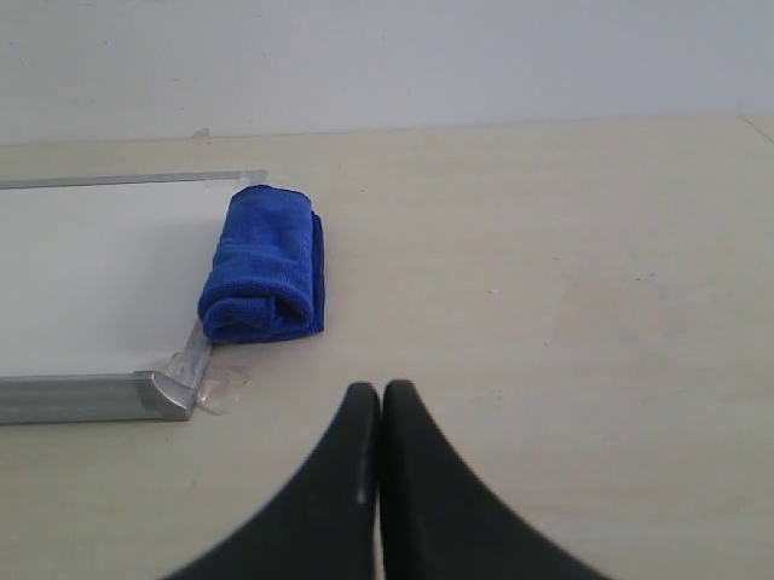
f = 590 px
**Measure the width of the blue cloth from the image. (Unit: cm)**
8.0 cm

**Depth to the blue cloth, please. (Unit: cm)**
37.4 cm

